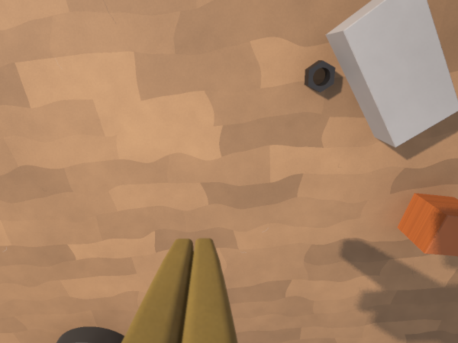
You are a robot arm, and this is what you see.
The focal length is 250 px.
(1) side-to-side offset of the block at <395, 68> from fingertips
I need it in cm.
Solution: right: 10.6 centimetres
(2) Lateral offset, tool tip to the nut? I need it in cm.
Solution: right: 7.7 centimetres
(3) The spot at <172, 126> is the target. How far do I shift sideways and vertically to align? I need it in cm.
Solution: left: 2.4 centimetres; up: 2.4 centimetres
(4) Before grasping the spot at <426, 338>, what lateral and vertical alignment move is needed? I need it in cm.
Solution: right: 24.0 centimetres; down: 21.7 centimetres
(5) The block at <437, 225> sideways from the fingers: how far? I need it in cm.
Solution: right: 16.3 centimetres
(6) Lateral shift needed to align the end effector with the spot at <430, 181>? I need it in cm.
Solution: right: 17.4 centimetres
